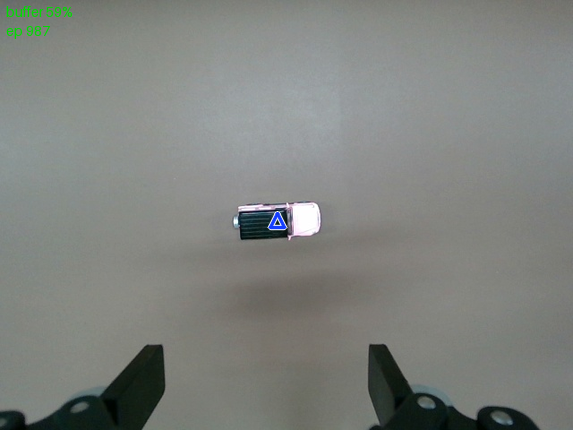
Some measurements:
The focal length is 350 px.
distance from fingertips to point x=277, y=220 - 350mm.
